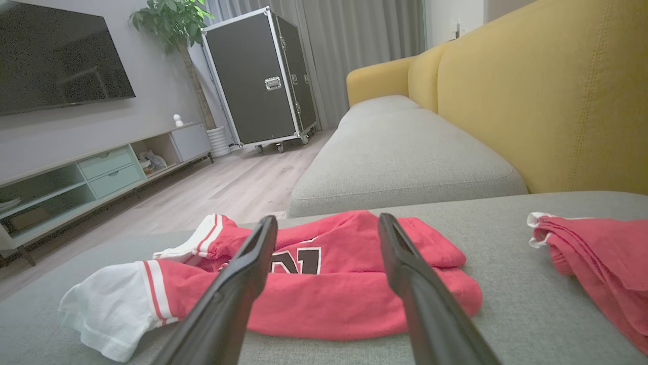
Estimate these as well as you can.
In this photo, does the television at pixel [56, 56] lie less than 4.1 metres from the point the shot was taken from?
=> Yes
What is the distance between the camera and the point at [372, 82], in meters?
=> 2.504 metres
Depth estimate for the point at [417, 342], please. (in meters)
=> 0.068 metres
